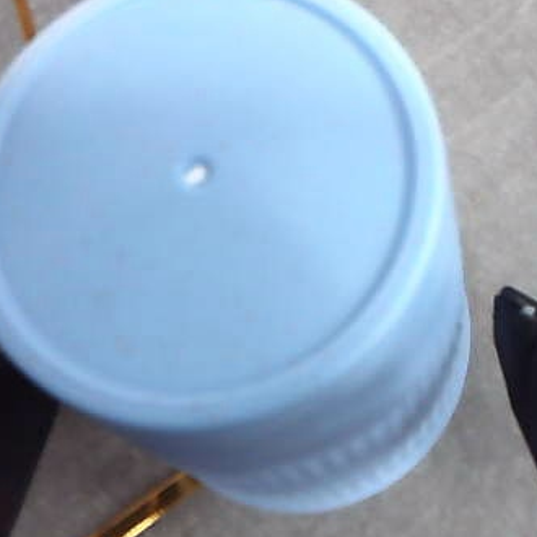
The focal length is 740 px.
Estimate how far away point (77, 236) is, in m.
0.079
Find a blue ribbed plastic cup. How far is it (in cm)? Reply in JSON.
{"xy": [209, 218], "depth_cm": 8.0}
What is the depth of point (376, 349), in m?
0.076
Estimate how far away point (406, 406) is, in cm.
9.9
